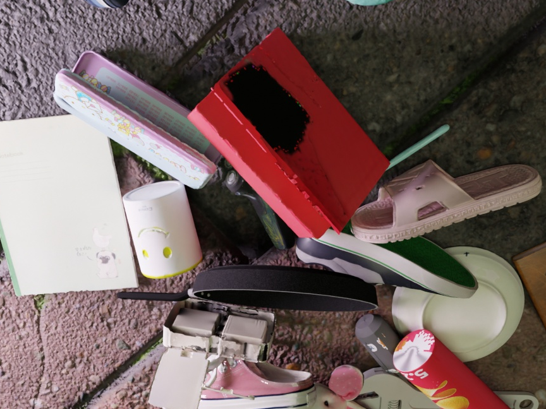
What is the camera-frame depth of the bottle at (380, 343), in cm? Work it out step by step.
Opposite edges: (356, 322), (396, 371)
Real size across the line of sight ≈ 9.0 cm
Apparent size = √((396 - 356)² + (371 - 322)²) = 63 px
Focal length ≈ 580 px
Depth = focal length · real size / apparent size = 580 · 9.0 / 63 = 82.9 cm
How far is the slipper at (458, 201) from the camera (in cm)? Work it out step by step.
Opposite edges: (352, 231), (537, 171)
Real size across the line of sight ≈ 24.0 cm
Apparent size = √((537 - 352)² + (231 - 171)²) = 194 px
Depth = focal length · real size / apparent size = 580 · 24.0 / 194 = 71.8 cm
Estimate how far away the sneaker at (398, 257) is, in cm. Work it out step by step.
Opposite edges: (296, 242), (475, 278)
Real size across the line of sight ≈ 24.0 cm
Apparent size = √((475 - 296)² + (278 - 242)²) = 183 px
Depth = focal length · real size / apparent size = 580 · 24.0 / 183 = 76.1 cm
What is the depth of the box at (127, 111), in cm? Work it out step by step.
Opposite edges: (58, 72), (217, 170)
Real size across the line of sight ≈ 23.0 cm
Apparent size = √((217 - 58)² + (170 - 72)²) = 187 px
Depth = focal length · real size / apparent size = 580 · 23.0 / 187 = 71.3 cm
